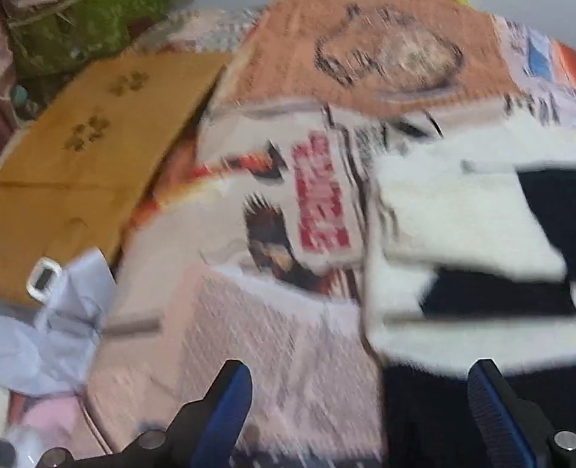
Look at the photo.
What distance separates the spot at 475,296 from the camera, in centimeters?
20.3 cm

Guess how far the spot at 142,135 is from the lens. (in centimeters)
47.6 cm

The spot at 449,314 vs the spot at 202,135: is the first one nearer the camera?
yes

The spot at 475,296 from the spot at 175,166, distance, in centimeters?
39.5 cm

How far away from the viewer does the spot at 455,128 sit, in centimeters?
35.1 cm

